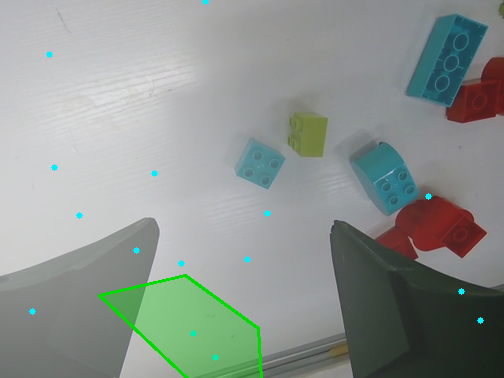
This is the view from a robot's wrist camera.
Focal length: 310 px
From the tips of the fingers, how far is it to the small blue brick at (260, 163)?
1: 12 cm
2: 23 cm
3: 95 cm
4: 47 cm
1
